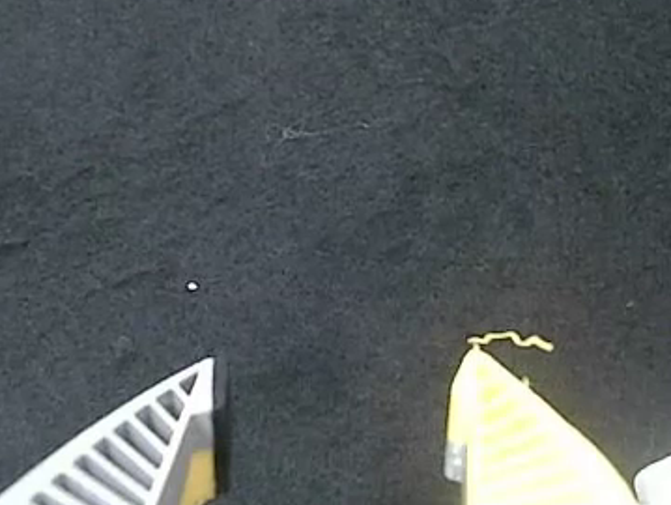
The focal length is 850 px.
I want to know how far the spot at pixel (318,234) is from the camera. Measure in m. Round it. Roughly 0.21 m
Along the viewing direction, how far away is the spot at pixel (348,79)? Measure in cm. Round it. Roughly 23 cm
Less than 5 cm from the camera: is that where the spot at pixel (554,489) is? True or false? False
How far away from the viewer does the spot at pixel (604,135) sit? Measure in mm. Roughly 230 mm
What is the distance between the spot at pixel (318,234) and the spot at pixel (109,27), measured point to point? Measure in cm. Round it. Roughly 9 cm
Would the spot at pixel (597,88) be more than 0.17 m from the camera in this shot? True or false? True
